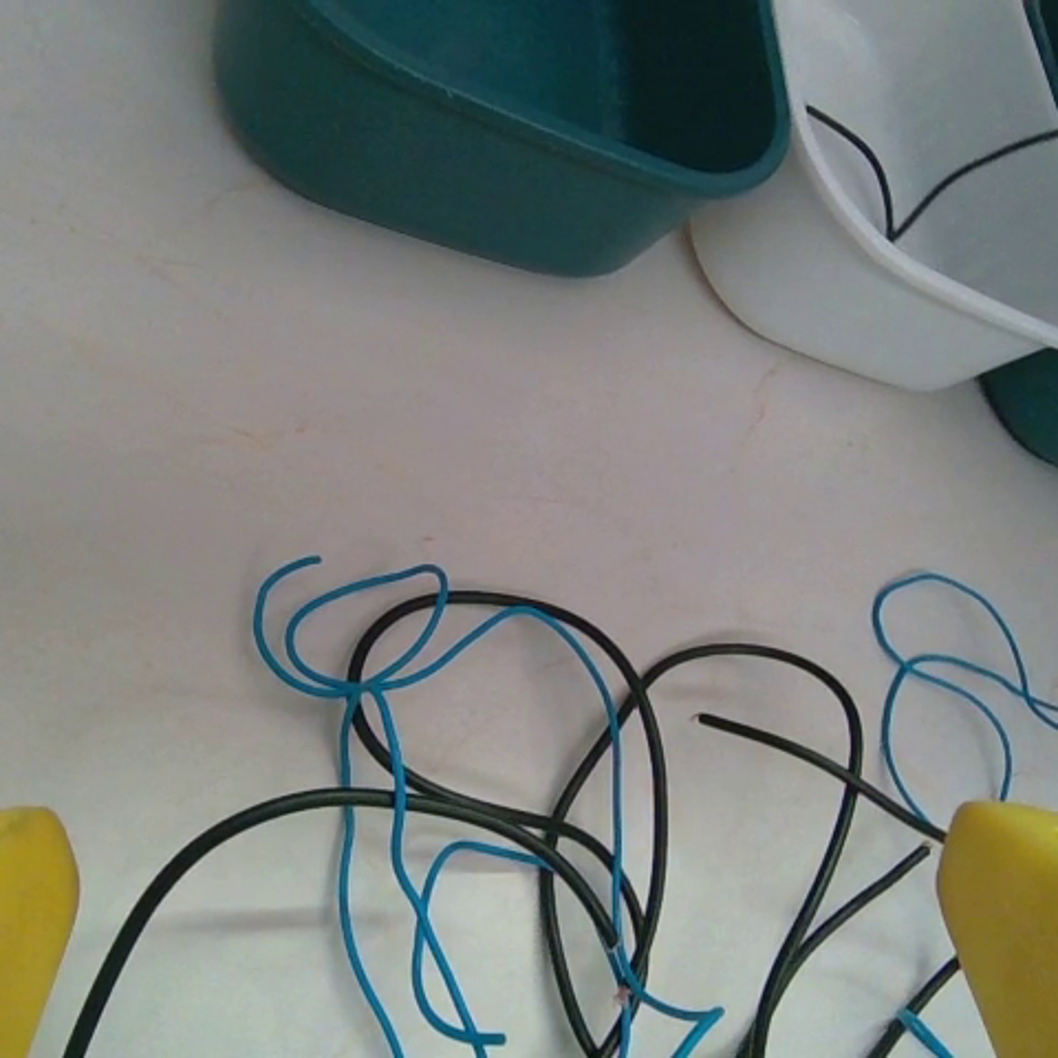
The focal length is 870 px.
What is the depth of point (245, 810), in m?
0.176
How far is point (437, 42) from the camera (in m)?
0.286
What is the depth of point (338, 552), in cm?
21.1
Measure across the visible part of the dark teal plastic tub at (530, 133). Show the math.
Actual span ~ 15.1 cm
Edges: (241, 137), (785, 137)
Span in pixels = 785 - 241 = 544 px
